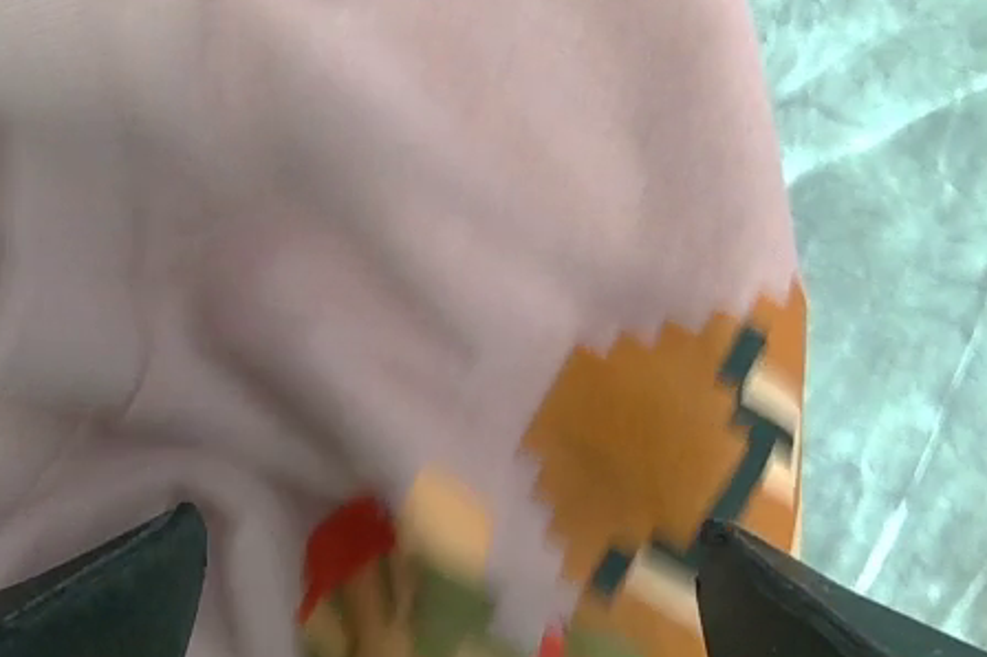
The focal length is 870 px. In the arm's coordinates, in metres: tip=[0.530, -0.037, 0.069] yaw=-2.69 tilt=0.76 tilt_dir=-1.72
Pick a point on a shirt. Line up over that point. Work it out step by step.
Shirt: pixel (331, 228)
Where the gripper would land: (363, 466)
Offset right in the image ~ -0.005 m
Offset up in the image ~ 0.049 m
Image right, in the arm's axes = (cos(yaw), sin(yaw)) = (cos(-2.69), sin(-2.69)) = (-0.900, -0.436)
Image up, in the arm's axes = (-sin(yaw), cos(yaw)) = (0.436, -0.900)
Move = offset right * image right + offset up * image up = -0.005 * (-0.900, -0.436) + 0.049 * (0.436, -0.900) = (0.026, -0.042) m
Target = tip + move = (0.530, -0.037) + (0.026, -0.042) = (0.556, -0.079) m
Distance to move = sqrt(0.026**2 + (-0.042)**2) = 0.049 m
Lined up before the move (within 0.02 m)? 0.049 >= 0.02, so no
